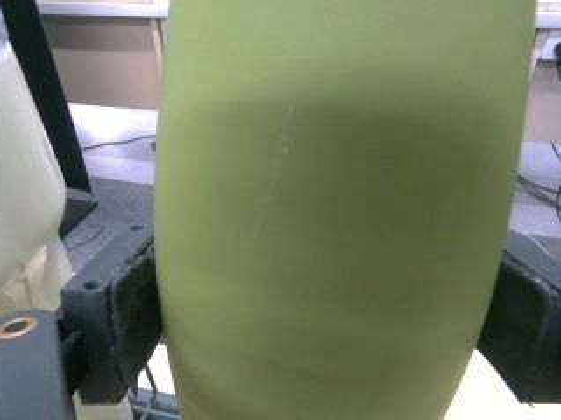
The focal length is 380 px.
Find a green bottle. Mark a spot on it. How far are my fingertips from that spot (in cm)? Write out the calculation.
Where the fingertips would meet: at (304, 239), depth ≈ 11.2 cm
Green bottle: at (342, 217), depth ≈ 5.6 cm
Forward = object depth - fingertip depth = 5.6 - 11.2 = -5.6 cm
Right of the fingertips ≈ 0.1 cm
Down from the fingertips ≈ -0.7 cm
Total distance = sqrt(forward^2 + right^2 + down^2) = sqrt((-5.6)^2 + 0.1^2 + (-0.7)^2) = 5.6 cm
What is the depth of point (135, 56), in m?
1.412
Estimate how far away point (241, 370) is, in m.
0.068
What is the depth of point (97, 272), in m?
0.072
